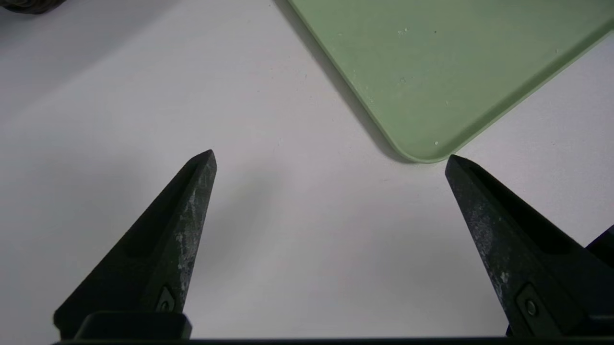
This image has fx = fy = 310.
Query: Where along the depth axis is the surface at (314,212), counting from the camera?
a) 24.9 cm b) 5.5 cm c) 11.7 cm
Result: a) 24.9 cm
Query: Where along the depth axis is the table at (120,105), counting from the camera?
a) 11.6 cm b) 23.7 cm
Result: b) 23.7 cm
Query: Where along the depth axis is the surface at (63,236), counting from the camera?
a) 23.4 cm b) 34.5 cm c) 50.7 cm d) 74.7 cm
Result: a) 23.4 cm
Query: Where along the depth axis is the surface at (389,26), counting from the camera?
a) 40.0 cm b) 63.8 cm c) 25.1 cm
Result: c) 25.1 cm
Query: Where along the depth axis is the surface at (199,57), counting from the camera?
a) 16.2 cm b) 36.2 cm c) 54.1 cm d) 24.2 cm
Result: d) 24.2 cm
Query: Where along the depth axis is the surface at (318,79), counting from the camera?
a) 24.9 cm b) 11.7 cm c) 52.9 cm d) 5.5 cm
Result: a) 24.9 cm
